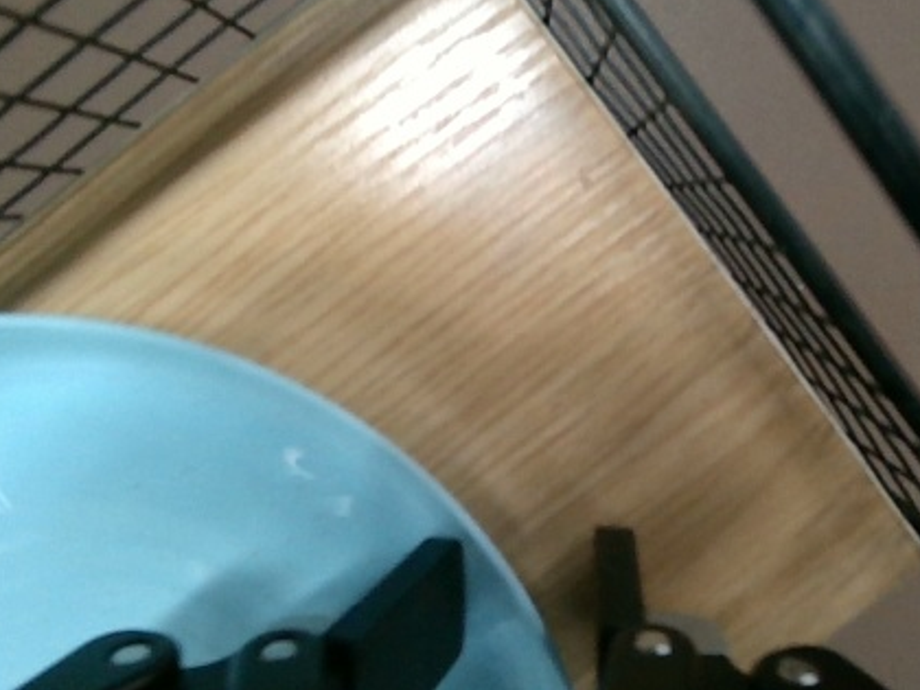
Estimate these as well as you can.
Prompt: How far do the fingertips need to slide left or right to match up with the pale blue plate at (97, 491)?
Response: Around 74 mm to the left.

